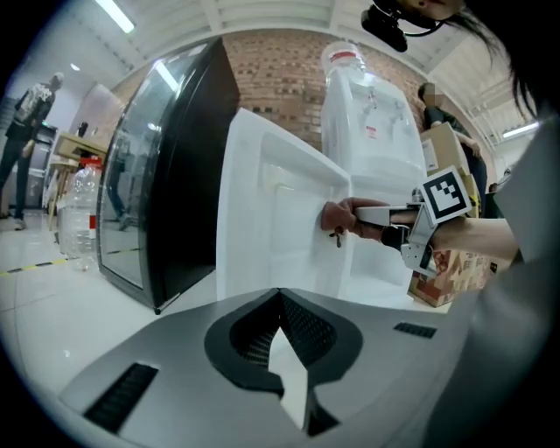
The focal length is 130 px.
Check whether pixel (220, 250) lies at a greater depth than the tall black cabinet at pixel (174, 166). (yes/no)
Answer: no
Estimate depth: pixel (280, 219). Give it in millimetres. Number only.
Answer: 207
I'd like to know which is nearer the camera: pixel (354, 297) or pixel (355, 116).
Answer: pixel (355, 116)
How much distance separates the camera from pixel (208, 287), in millimetres? Number only.
Answer: 443
